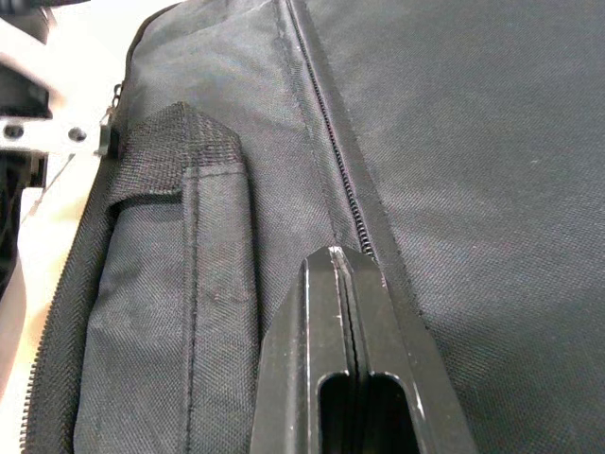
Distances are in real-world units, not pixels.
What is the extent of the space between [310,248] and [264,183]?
30mm

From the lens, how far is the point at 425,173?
0.366 feet

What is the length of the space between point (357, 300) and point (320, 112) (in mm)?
83

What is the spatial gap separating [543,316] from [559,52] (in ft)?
0.326

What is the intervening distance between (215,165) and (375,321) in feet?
0.262

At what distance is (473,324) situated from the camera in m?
0.087

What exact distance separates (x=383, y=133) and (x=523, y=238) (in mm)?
53

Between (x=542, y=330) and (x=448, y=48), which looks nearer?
(x=542, y=330)

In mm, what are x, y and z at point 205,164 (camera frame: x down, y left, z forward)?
(-20, 33, 123)

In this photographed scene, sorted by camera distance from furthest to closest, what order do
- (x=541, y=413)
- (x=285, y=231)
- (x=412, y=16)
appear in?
(x=412, y=16)
(x=285, y=231)
(x=541, y=413)

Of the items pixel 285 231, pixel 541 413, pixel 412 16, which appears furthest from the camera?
pixel 412 16

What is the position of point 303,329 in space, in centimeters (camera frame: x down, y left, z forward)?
(1.8, 0.0, 6.4)

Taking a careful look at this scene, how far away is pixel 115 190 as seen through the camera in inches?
5.02

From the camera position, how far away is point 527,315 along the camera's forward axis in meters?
0.087

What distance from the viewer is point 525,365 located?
0.269ft

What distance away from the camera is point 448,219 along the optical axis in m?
0.103

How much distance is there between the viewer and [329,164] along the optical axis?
0.390 ft

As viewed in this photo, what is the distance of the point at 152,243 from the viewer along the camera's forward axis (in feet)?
0.388

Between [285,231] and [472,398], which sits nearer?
[472,398]

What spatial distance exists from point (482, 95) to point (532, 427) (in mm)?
99

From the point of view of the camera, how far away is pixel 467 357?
0.084 metres

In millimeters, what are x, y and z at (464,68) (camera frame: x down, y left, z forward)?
(-56, -58, 133)

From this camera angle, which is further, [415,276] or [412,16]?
[412,16]
